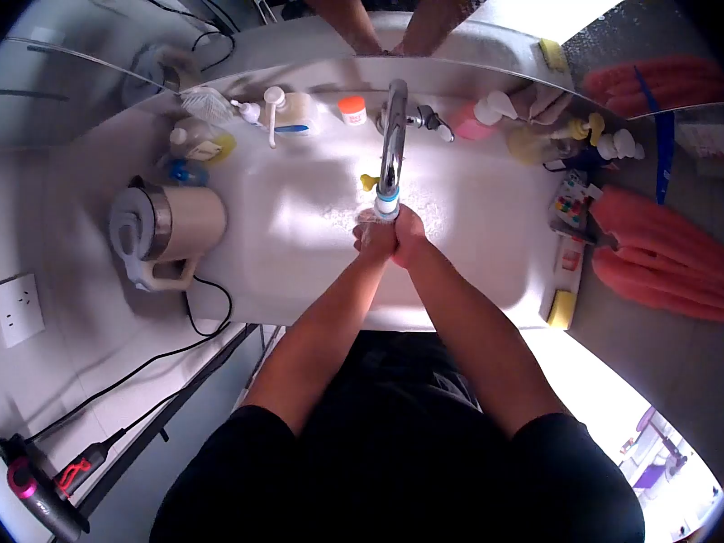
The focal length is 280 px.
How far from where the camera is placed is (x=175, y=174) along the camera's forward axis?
438mm

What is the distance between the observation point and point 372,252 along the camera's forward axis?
1.581 ft

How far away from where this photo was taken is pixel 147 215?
0.319m

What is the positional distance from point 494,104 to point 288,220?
1.728ft

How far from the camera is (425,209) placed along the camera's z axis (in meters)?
0.673

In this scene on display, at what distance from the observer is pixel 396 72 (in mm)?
385

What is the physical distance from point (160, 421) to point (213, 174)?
1.881 feet

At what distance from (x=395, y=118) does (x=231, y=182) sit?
16.71 inches

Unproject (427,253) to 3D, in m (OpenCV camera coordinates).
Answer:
(0.111, -0.031, 0.462)

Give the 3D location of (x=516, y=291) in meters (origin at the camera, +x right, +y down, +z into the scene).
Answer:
(0.365, 0.044, 0.581)

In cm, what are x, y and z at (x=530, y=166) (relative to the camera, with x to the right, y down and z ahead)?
(37.4, -23.5, 50.0)

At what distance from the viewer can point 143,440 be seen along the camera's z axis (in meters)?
0.350

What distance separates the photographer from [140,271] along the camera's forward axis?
338 mm

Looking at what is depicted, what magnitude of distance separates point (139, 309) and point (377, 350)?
0.496m

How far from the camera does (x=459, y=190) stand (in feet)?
2.032

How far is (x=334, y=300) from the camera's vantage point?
0.403 metres
